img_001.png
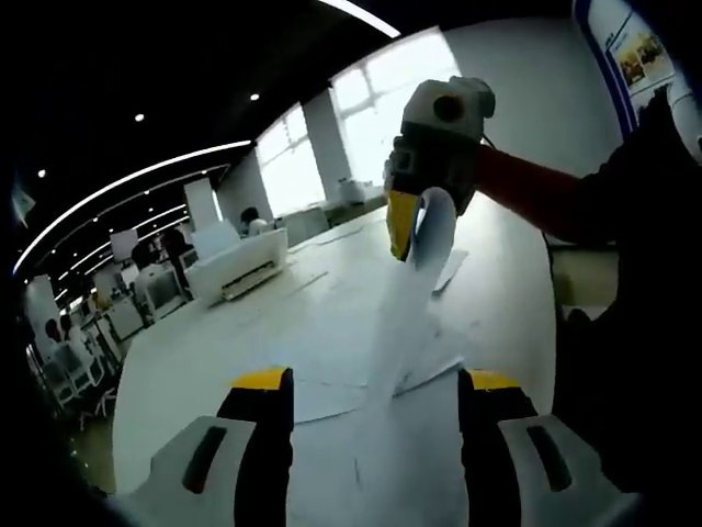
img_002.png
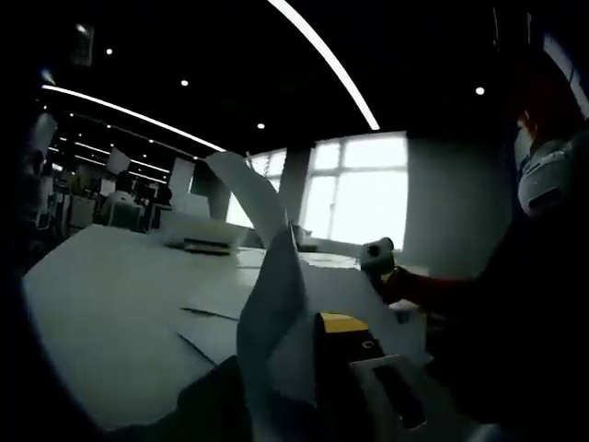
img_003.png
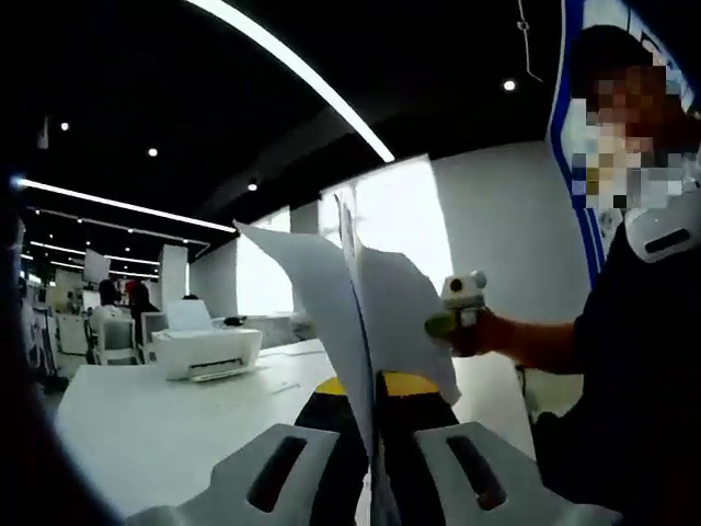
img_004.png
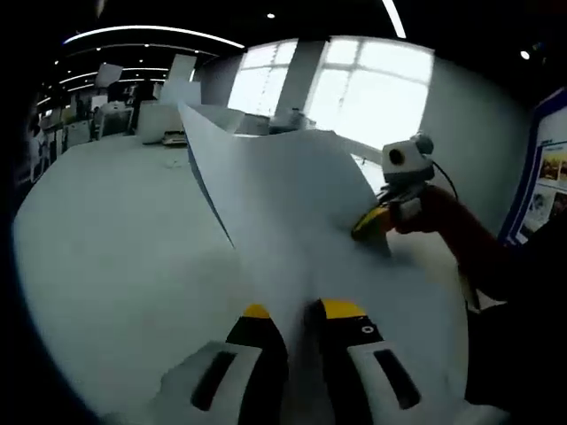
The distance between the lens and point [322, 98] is two hundred fifty-four centimetres.
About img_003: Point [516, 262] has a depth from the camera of two hundred thirteen centimetres.
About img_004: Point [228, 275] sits fifteen centimetres from the camera.
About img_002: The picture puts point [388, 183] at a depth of two hundred sixty-two centimetres.
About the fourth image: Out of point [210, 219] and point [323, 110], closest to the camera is point [210, 219].
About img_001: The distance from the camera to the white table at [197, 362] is thirty-five centimetres.
